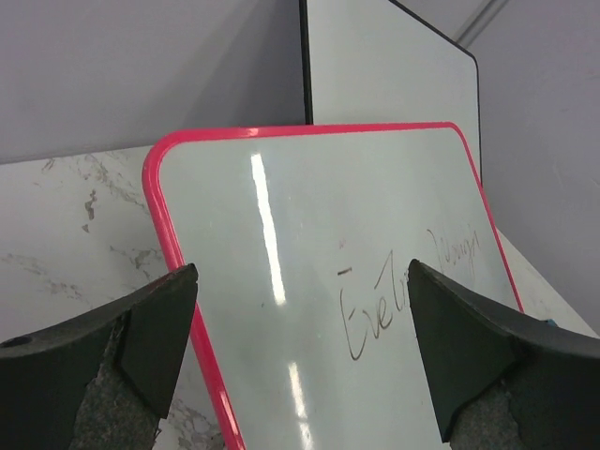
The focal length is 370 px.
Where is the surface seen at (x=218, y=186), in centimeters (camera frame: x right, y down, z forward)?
(-4.3, -2.0, 18.3)

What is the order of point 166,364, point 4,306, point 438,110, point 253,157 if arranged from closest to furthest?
point 166,364
point 253,157
point 4,306
point 438,110

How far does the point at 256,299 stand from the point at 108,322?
10.1 cm

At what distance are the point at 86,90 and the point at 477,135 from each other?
0.547m

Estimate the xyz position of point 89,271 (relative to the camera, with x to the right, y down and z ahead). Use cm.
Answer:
(-15.7, 3.3, 26.5)

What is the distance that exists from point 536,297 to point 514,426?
2.163 feet

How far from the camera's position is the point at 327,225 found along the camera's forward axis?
0.230 meters

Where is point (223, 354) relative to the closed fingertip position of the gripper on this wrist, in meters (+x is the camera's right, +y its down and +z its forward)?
(-0.036, 0.040, 0.018)

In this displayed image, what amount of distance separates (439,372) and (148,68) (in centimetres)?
31.1

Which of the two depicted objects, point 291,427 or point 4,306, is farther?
point 4,306

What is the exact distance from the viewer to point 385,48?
15.73 inches

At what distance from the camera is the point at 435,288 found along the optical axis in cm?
11.7

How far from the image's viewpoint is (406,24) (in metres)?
0.433

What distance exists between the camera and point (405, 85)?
427 mm

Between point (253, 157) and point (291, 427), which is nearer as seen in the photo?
point (291, 427)

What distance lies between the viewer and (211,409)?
25.3 centimetres

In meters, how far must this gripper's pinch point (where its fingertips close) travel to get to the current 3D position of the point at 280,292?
0.050

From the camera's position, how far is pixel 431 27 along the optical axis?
47.7 centimetres

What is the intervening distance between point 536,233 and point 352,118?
0.557m

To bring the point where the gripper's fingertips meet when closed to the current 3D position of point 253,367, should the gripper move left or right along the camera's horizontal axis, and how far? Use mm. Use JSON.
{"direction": "left", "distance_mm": 23}

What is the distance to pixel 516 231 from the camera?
739 mm

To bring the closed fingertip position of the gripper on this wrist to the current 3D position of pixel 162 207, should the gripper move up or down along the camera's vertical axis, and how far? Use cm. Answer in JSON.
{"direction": "up", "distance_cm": 2.7}

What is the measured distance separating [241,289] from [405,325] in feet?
0.446

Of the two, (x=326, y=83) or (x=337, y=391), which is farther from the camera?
(x=326, y=83)

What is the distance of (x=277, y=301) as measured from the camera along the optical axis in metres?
0.193

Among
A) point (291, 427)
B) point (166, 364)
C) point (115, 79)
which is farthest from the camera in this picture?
point (115, 79)

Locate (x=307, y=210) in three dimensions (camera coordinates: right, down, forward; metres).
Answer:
(0.002, -0.010, 0.220)
